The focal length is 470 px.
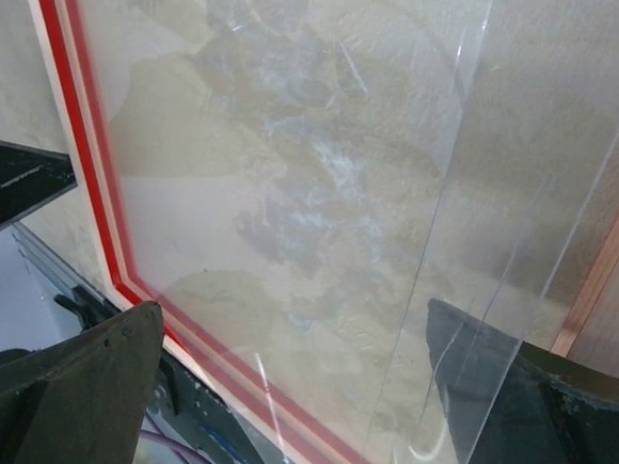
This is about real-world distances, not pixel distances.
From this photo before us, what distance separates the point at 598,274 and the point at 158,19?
21.4 cm

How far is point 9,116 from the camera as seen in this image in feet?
1.465

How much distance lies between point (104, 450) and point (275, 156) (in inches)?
5.41

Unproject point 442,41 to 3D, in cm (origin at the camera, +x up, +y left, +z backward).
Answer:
(5.6, -3.9, -13.7)

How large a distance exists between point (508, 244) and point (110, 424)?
0.125m

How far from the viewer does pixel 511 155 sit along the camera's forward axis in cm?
13.7

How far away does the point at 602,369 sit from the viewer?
0.477 ft

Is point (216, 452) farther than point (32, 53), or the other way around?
point (216, 452)

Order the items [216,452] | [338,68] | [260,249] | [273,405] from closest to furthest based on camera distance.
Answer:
1. [338,68]
2. [260,249]
3. [273,405]
4. [216,452]

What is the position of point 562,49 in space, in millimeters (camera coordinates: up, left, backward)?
(46, -64, -117)

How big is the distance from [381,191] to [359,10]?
6.3cm

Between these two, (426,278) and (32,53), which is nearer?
(426,278)

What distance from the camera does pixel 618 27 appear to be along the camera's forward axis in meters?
0.108

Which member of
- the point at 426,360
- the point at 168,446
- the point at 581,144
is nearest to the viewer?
the point at 581,144

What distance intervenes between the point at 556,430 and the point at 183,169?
232 mm

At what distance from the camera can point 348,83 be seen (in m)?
0.165

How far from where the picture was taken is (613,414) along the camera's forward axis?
0.201 feet

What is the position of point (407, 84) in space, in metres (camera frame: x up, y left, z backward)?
(0.048, -0.031, -0.150)

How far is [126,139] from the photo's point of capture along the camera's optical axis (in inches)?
11.71

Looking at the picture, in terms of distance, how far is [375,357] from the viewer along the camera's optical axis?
220 millimetres

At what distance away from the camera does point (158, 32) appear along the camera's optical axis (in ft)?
0.745

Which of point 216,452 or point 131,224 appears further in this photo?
point 216,452

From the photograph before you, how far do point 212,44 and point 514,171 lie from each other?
5.49 inches
